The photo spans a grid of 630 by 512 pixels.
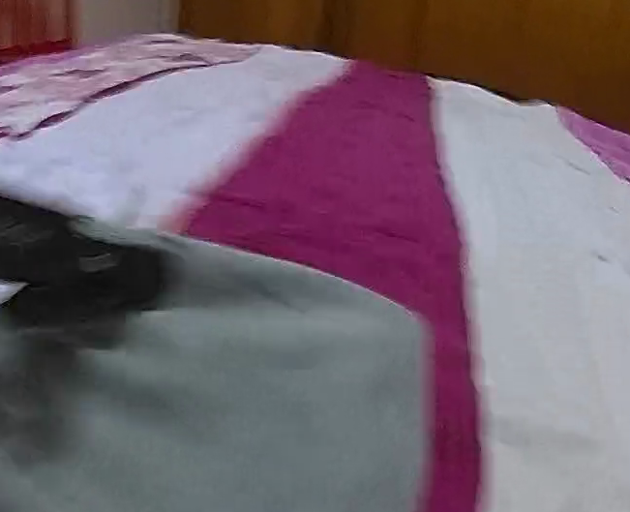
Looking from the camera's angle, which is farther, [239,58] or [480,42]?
[480,42]

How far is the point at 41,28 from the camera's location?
2.170 meters

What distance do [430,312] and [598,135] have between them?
2.848ft

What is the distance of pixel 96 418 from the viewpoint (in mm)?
157

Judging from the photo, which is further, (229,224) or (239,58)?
(239,58)

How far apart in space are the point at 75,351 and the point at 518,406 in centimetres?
19.8

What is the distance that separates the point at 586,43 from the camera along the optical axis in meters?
2.533

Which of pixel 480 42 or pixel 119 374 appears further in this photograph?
pixel 480 42

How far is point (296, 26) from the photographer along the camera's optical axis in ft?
9.820

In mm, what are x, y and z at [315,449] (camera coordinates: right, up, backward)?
(1, -57, -170)

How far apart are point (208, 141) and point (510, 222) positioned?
0.273 meters

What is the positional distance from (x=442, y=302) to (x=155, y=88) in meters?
0.521

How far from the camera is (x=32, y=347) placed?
0.558 feet

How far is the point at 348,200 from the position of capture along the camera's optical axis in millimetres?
455

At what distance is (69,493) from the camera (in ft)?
0.437

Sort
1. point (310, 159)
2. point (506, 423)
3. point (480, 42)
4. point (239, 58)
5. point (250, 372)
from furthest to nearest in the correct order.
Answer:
point (480, 42), point (239, 58), point (310, 159), point (506, 423), point (250, 372)

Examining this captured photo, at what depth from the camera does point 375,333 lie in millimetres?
220

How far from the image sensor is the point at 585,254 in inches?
17.82

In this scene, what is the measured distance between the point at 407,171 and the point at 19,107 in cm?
42.2

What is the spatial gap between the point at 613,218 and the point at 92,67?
725 mm

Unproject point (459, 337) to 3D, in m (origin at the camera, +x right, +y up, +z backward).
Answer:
(0.077, -0.041, -0.311)

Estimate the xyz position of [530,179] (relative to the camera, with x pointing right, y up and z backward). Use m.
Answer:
(0.230, 0.090, -0.610)

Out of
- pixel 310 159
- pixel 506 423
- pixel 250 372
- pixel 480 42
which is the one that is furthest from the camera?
pixel 480 42
